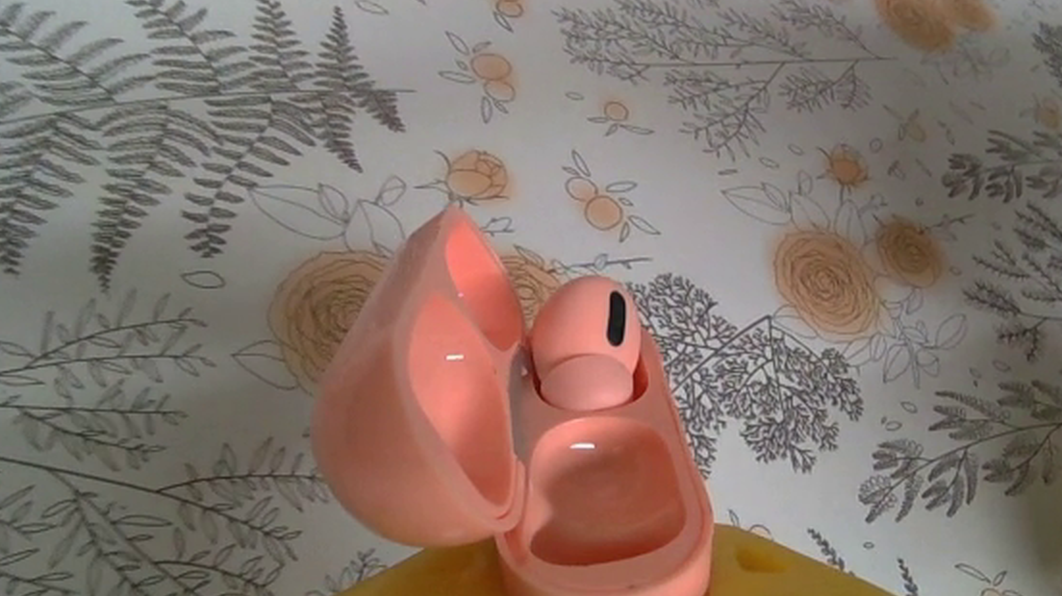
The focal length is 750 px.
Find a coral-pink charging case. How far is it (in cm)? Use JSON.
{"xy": [439, 445], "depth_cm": 6.1}
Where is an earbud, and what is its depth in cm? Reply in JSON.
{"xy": [583, 331], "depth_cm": 9.4}
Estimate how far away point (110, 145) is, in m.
0.18
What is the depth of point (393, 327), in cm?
6.8
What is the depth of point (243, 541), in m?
0.15
